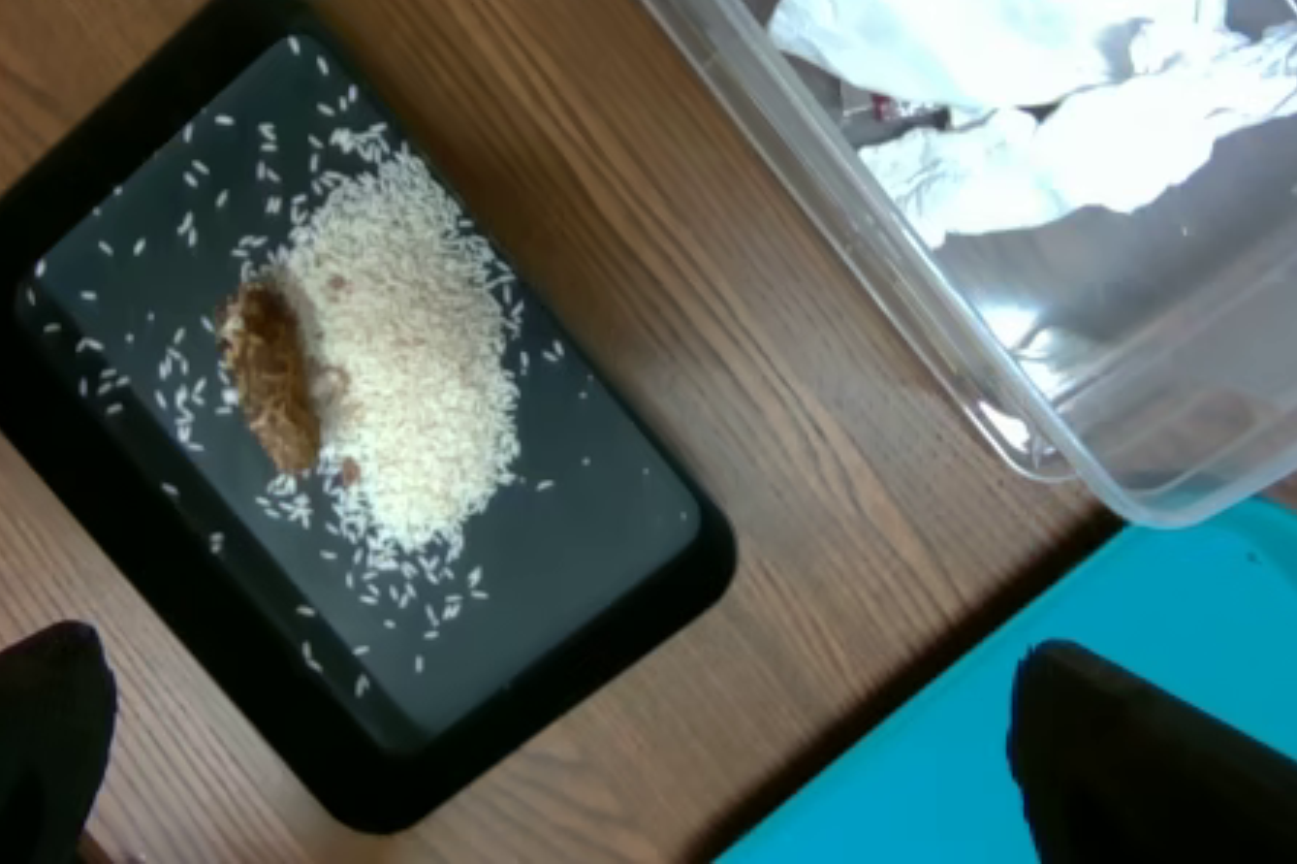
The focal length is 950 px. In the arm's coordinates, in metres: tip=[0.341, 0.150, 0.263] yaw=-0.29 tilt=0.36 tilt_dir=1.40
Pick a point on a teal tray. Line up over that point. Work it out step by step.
Teal tray: pixel (1225, 606)
Spot straight below the gripper: (596, 366)
Error right in the image ≈ 0.240 m
Error up in the image ≈ -0.088 m
Image right, in the arm's axes = (cos(yaw), sin(yaw)) = (cos(-0.29), sin(-0.29)) = (0.958, -0.286)
Image up, in the arm's axes = (-sin(yaw), cos(yaw)) = (0.286, 0.958)
Move = error right · image right + error up · image up = 0.240 · (0.958, -0.286) + (-0.088) · (0.286, 0.958) = (0.205, -0.153) m
Goal = tip + move = (0.341, 0.150) + (0.205, -0.153) = (0.546, -0.003) m
Length of the move = √(0.205² + (-0.153)²) = 0.256 m
Lined up before the move (within 0.02 m)? 0.256 ≥ 0.02, so no
